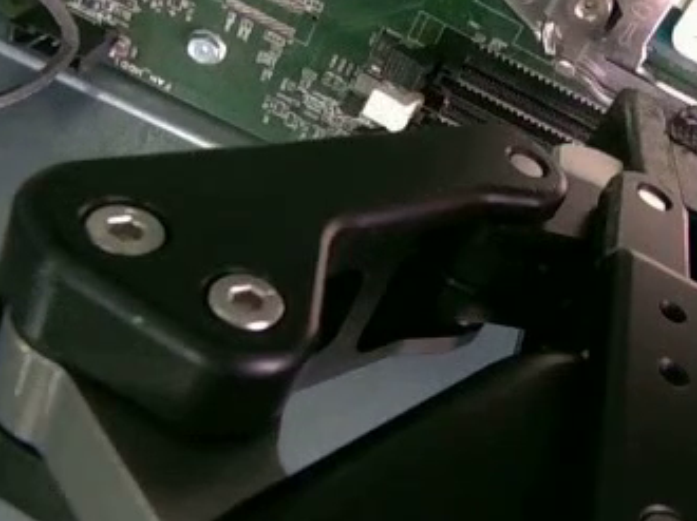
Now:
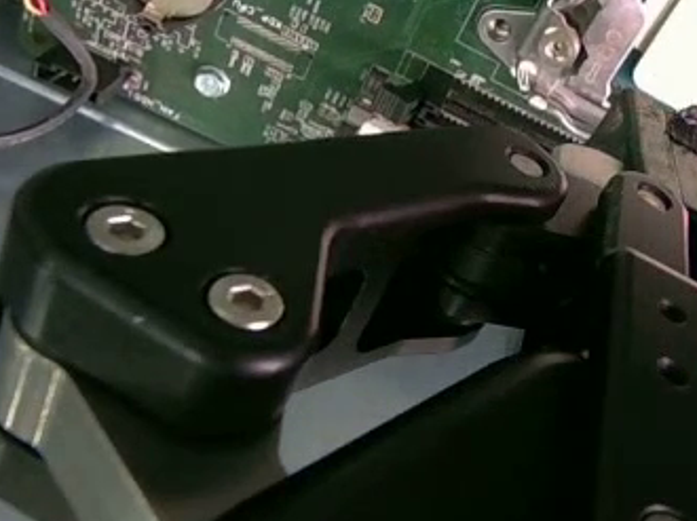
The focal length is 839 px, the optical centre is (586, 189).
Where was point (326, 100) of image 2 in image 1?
[331, 68]
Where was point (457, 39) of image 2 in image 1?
out of view
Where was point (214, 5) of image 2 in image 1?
out of view
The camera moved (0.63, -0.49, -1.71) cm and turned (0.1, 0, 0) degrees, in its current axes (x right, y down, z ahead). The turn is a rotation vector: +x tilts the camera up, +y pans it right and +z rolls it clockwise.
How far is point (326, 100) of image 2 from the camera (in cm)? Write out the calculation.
Same point in image 1: (331, 68)
Lens distortion: small
With the camera's turn undone = (331, 68) rotated by (-0.1, 0, 0) degrees = (331, 69)
Shift in y = 69 − 100 = -31 px
Pixels from centre = 69 − 189 = -120 px
Depth = (focal length × move down − pixels from centre × move ahead) ÷ shift = (839 × (-0.49) − (-120) × (-1.71)) ÷ (-31) = (-411.11 − 205.2) ÷ (-31) = -616.31 ÷ (-31) = 19.9 cm
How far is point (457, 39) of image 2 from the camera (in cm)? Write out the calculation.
Same point in image 1: out of view, so can't triangulate
Depth ≈ 18.4 cm
